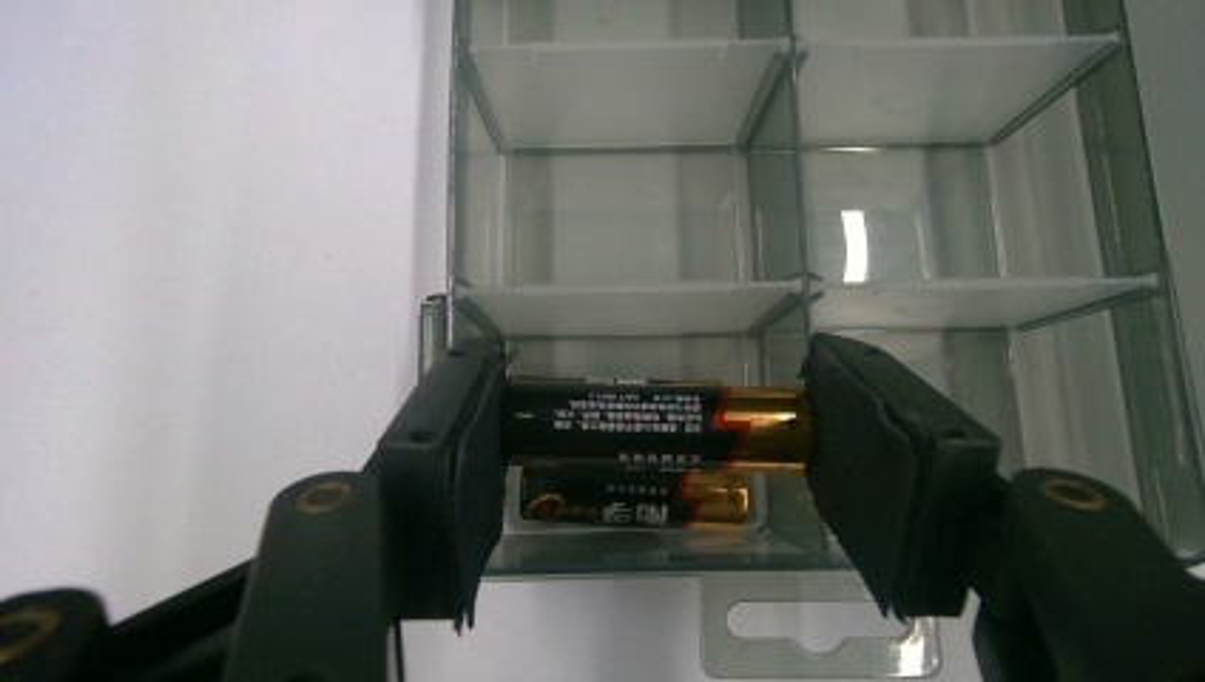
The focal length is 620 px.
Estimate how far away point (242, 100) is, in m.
0.163
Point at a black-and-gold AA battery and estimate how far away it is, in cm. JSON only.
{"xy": [620, 424], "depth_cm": 8.4}
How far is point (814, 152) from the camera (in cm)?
15.8
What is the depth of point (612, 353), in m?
0.150
